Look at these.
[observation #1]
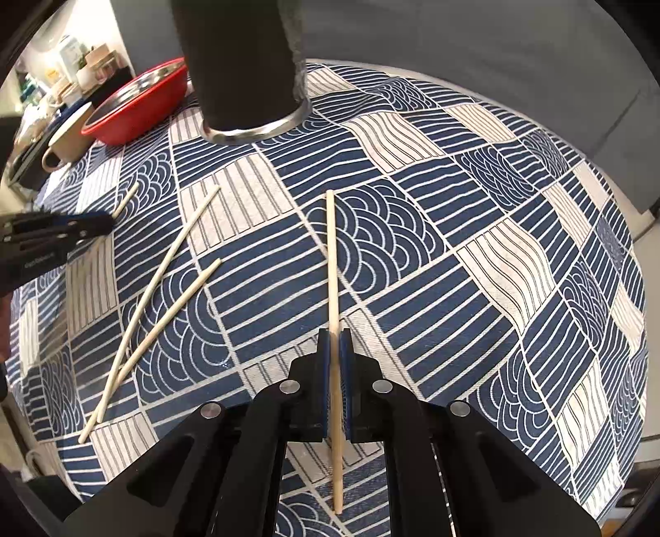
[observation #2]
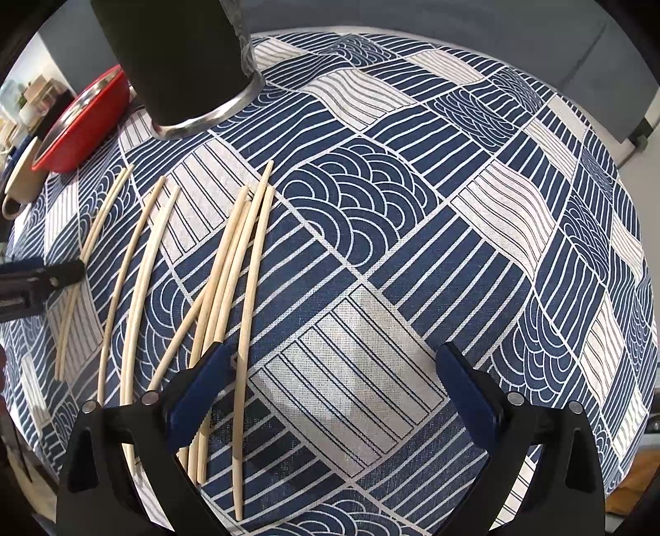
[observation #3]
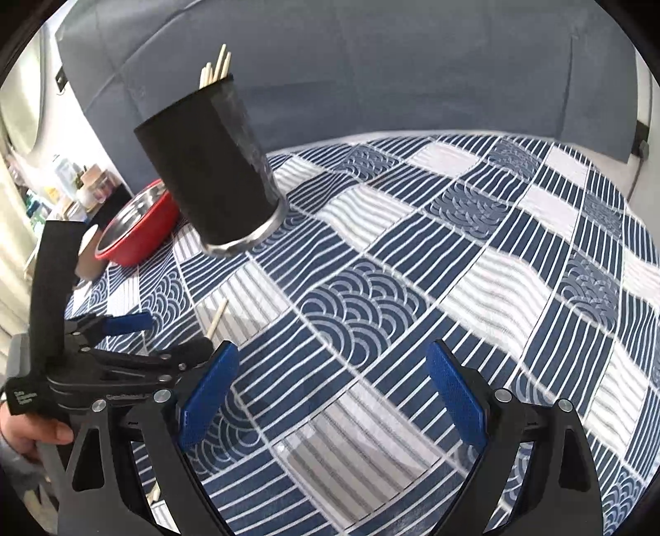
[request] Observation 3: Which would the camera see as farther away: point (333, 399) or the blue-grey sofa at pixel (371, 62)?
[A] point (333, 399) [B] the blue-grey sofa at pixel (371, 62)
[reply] B
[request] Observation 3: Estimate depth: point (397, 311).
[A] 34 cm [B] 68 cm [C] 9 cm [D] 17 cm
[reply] D
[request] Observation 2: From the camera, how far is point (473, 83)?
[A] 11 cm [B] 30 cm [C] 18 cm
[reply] C
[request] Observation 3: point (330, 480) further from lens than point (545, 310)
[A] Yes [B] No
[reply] B
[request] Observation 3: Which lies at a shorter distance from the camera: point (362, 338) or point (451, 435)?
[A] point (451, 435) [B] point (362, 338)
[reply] A
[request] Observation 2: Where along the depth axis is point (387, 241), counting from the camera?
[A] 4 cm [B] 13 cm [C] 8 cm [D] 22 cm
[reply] B
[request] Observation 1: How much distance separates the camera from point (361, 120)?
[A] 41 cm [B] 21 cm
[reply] B
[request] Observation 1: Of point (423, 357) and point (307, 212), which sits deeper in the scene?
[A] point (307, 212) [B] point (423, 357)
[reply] A
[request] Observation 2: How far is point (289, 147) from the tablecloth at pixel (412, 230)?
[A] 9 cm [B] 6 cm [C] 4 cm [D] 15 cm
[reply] A
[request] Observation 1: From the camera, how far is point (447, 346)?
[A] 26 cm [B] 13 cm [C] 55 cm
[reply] B
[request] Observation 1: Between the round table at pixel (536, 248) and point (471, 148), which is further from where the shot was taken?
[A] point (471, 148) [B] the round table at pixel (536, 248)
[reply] A
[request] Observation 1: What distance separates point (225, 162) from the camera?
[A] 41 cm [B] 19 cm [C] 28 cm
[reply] B
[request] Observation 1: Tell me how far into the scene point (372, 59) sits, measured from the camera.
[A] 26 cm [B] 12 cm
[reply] A
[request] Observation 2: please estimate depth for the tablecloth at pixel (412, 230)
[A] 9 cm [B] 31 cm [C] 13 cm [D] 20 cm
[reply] C
